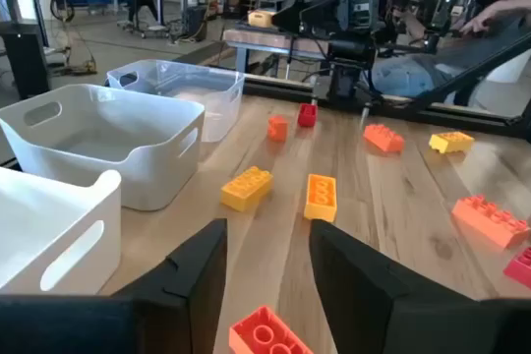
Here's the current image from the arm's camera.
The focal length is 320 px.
[INFO] the red block at <265, 330> z-depth (cm): 21
[INFO] Up/down (gripper camera) from the gripper axis to the red block at <265, 330>: down
